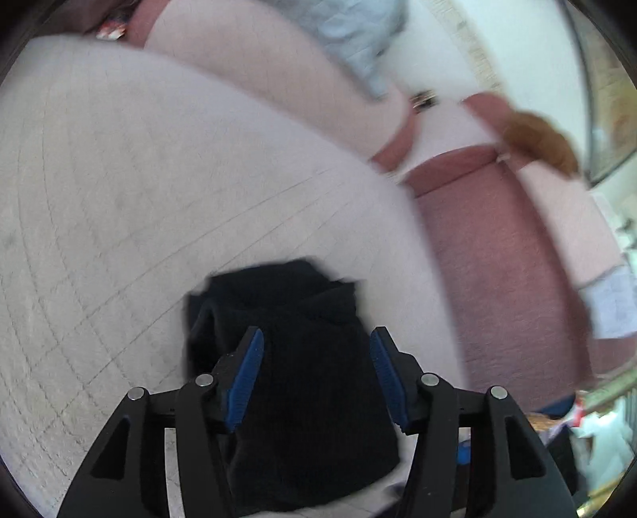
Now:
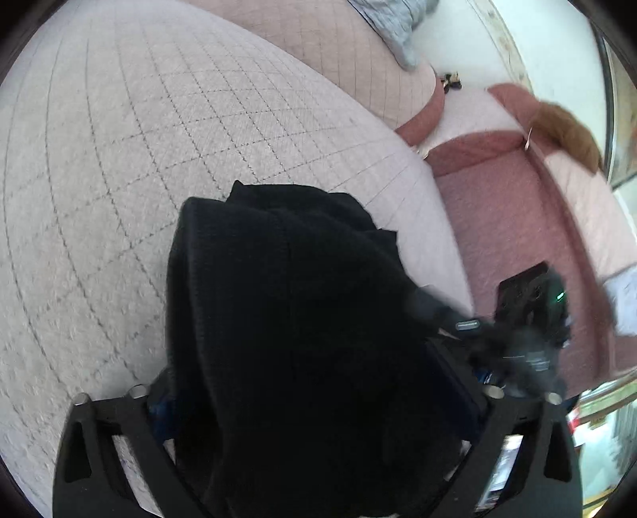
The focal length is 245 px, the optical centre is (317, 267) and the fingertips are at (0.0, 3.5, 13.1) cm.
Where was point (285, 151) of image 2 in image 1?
[248, 227]
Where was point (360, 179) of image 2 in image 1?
[322, 232]
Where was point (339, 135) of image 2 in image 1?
[304, 190]
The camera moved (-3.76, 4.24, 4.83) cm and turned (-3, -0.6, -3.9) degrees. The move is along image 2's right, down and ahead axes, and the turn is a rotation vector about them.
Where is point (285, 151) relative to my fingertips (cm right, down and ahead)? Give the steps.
In image 1: (248, 227)
Lens distortion: too large to triangulate
Depth by eye ≈ 19.9 cm
Right of the camera ≈ -2.8 cm
Down from the camera ≈ -10.3 cm
From the fingertips = (right, down, depth) - fingertips = (-2.8, -10.3, 19.9) - (0.0, 3.5, 13.1) = (-2.8, -13.8, 6.8) cm
If I closed now, would that point be between the fingertips? no
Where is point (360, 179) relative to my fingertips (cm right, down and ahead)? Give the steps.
In image 1: (322, 232)
Lens distortion: too large to triangulate
Depth by eye ≈ 27.1 cm
Right of the camera ≈ 5.1 cm
Down from the camera ≈ -10.3 cm
From the fingertips = (right, down, depth) - fingertips = (5.1, -10.3, 27.1) - (0.0, 3.5, 13.1) = (5.1, -13.8, 14.0) cm
If I closed now, would that point be between the fingertips? no
